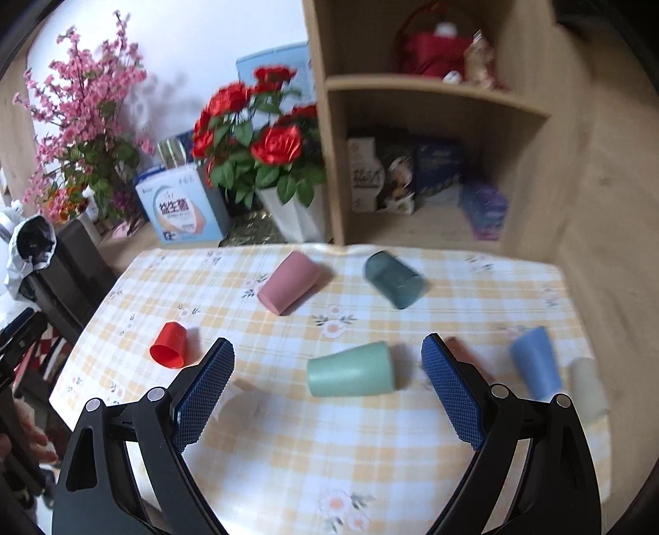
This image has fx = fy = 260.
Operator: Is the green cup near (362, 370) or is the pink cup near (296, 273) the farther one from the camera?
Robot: the pink cup
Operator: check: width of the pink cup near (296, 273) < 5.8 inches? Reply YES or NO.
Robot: YES
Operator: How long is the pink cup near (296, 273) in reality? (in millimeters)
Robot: 112 millimeters
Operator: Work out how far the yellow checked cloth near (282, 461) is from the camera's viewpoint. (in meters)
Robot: 0.260 meters
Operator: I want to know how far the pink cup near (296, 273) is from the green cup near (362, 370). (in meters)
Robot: 0.213 meters
